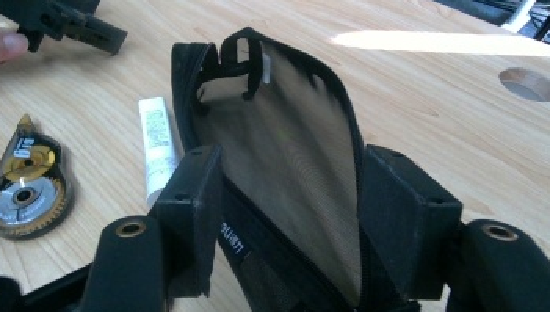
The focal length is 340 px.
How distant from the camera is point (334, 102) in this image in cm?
19.4

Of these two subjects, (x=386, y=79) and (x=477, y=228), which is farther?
(x=386, y=79)

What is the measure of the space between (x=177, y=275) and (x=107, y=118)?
0.23 meters

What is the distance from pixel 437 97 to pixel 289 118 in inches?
5.37

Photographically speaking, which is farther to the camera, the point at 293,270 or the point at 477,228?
the point at 293,270

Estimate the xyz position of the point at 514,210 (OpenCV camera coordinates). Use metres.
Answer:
(0.160, 0.037, 0.235)

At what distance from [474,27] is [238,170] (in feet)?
1.06

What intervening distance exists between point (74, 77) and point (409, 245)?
0.31 metres

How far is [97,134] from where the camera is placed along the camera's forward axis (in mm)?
252

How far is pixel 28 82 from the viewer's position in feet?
0.93

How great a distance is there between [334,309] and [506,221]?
0.552 ft

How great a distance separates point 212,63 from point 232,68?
0.02 metres

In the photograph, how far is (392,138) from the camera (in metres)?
0.27

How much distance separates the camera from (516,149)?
10.68 inches

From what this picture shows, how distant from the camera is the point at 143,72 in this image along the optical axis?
0.30 metres

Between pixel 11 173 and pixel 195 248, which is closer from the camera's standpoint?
pixel 195 248

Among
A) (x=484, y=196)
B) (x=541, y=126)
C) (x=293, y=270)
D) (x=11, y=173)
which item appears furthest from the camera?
(x=541, y=126)

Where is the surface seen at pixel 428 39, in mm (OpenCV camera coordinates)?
(161, -122, 364)

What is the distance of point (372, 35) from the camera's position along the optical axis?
362mm

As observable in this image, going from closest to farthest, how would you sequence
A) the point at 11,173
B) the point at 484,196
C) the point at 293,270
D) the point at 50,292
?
1. the point at 50,292
2. the point at 293,270
3. the point at 11,173
4. the point at 484,196

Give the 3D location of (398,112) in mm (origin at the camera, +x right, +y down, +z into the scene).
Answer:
(103, -37, 290)

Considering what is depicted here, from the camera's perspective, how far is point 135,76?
0.975 feet

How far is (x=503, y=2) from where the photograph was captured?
166.7cm
